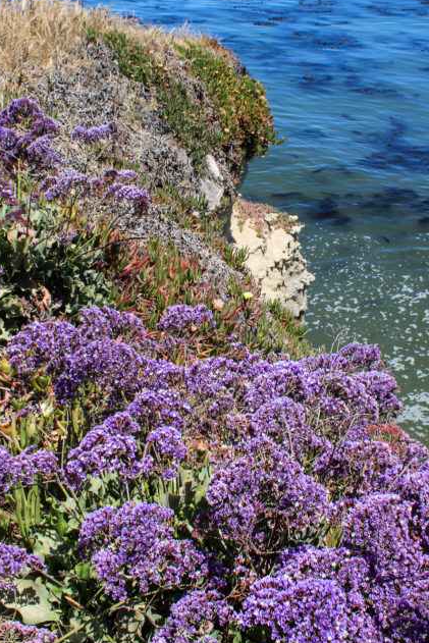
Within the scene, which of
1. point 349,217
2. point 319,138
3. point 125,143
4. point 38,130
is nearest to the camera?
point 38,130

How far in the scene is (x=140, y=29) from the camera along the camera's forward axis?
1111 cm

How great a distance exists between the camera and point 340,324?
9.92m

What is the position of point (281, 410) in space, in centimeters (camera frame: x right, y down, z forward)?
(28, 37, 278)

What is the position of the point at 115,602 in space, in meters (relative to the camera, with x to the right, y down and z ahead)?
(-0.37, 1.05, 2.62)

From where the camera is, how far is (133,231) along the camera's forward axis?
5538 millimetres

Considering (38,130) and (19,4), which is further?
(19,4)

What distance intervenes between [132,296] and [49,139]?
5.13ft

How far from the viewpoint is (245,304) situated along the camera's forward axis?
6399 mm

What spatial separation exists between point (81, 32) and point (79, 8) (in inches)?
53.2

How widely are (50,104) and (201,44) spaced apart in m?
4.87

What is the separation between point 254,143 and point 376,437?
845 centimetres

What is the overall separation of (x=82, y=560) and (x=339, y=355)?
1.92 meters

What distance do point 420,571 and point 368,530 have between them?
0.74ft

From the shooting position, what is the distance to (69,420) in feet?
11.4

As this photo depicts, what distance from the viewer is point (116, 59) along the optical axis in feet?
29.4

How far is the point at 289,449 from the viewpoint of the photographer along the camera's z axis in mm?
2756

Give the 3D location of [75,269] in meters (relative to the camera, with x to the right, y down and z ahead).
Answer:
(-0.97, -0.37, 4.71)

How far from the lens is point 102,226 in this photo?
5.25 m

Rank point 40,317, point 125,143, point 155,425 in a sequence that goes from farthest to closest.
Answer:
point 125,143 → point 40,317 → point 155,425

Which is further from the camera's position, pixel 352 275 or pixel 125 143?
pixel 352 275

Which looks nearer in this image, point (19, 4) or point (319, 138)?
point (19, 4)

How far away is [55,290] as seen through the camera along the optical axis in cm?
474
